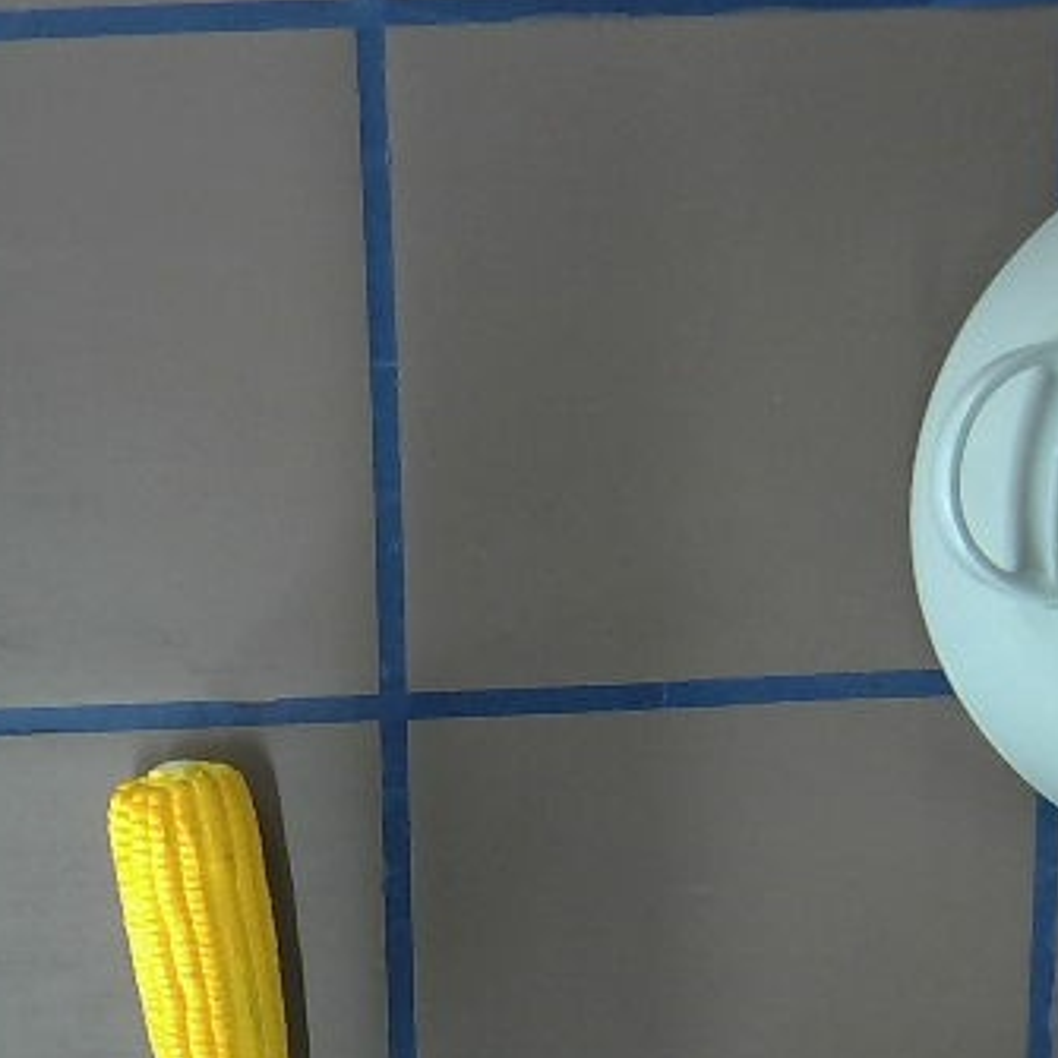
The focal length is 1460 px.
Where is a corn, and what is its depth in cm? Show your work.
Location: (187, 835)
Edges: (146, 1025), (280, 1000)
Apparent size = √((280 - 146)² + (1025 - 1000)²) = 136 px
Physical size ≈ 4.6 cm
Distance = focal length × physical size / apparent size = 1460 × 4.6 / 136 = 49.4 cm
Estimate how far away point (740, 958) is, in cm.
54.0
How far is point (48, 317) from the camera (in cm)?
50.5
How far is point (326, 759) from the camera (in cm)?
52.9
